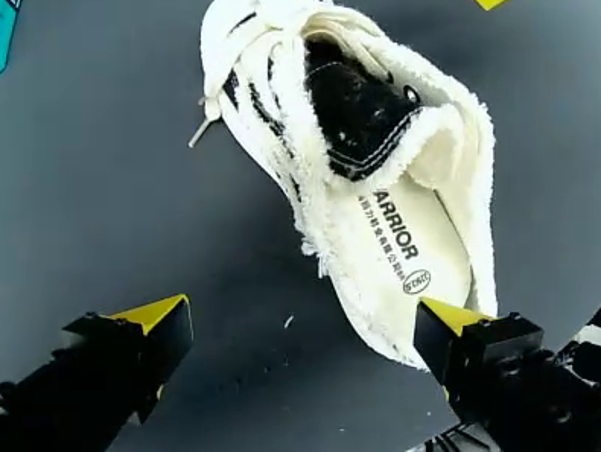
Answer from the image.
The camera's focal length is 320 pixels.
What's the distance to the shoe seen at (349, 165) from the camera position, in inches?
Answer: 4.1 in
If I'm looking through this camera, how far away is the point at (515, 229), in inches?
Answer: 7.9 in
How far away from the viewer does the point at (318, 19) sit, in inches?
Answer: 4.5 in
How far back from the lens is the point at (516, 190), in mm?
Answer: 202 mm
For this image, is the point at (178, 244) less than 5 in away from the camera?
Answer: no
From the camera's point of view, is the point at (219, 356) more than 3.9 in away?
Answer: yes
